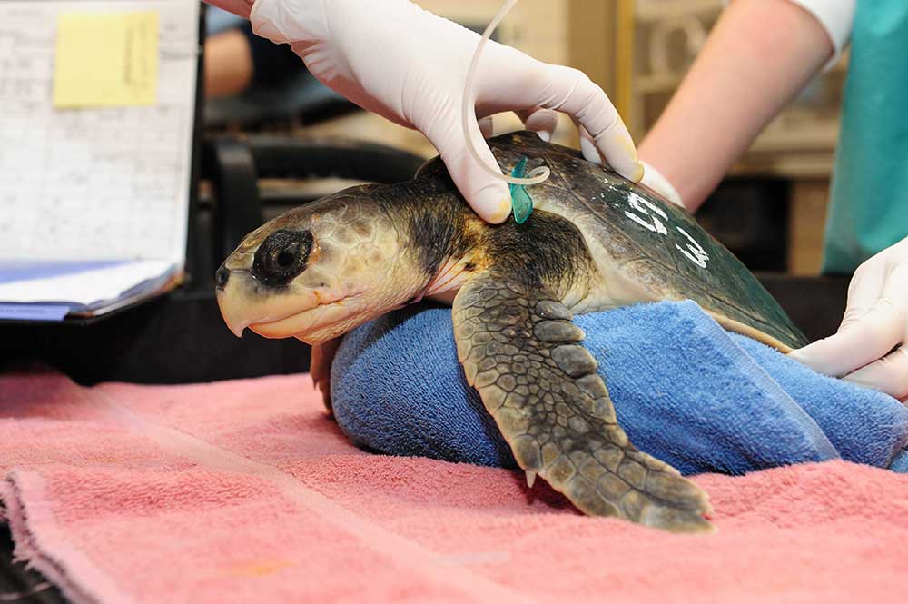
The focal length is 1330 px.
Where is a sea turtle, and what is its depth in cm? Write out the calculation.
Position in the image: (511, 304)
Edge pixels: (252, 232), (797, 345)
Size in pixels = √((797 - 252)² + (345 - 232)²) = 557 px
True size ≈ 26.7 cm
Distance = focal length × true size / size in pixels = 1330 × 26.7 / 557 = 63.8 cm
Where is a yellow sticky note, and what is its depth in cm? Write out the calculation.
Position in the image: (106, 59)
Edge pixels: (54, 74), (157, 44)
Size in pixels = √((157 - 54)² + (74 - 44)²) = 107 px
True size ≈ 8.1 cm
Distance = focal length × true size / size in pixels = 1330 × 8.1 / 107 = 100.7 cm
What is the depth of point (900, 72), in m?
0.953
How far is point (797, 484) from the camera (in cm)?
55.0
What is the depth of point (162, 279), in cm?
91.0
